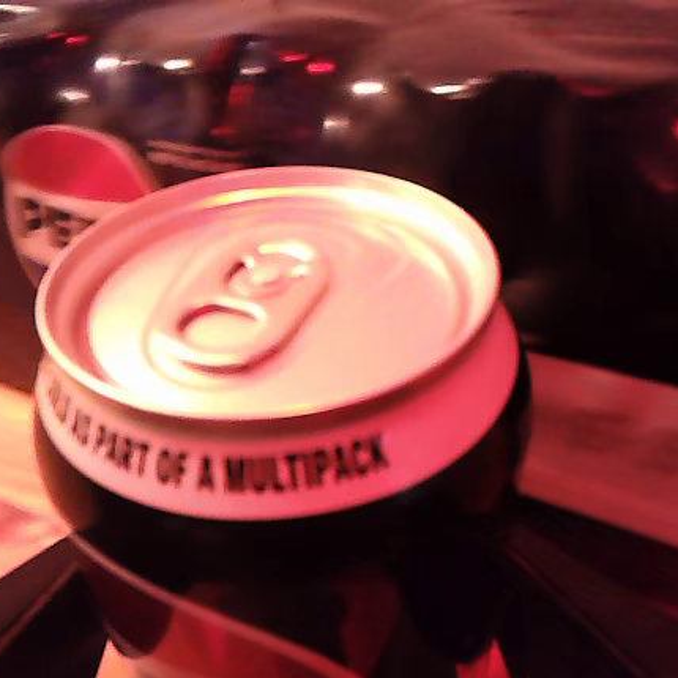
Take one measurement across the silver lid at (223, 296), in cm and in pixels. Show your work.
Real size ≈ 5.4 cm
Opposite edges: (36, 311), (498, 275)
Size in the image = √((498 − 36)² + (311 − 275)²) = 463 px
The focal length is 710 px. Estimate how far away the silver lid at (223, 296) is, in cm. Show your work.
Distance = focal length × real size ÷ size in the image = 710 × 5.4 ÷ 463 = 8.3 cm
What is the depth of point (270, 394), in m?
0.074
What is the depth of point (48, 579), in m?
0.101
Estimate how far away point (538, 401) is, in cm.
14.1
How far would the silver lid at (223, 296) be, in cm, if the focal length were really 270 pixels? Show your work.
Distance = focal length × real size ÷ size in the image = 270 × 5.4 ÷ 463 = 3.1 cm
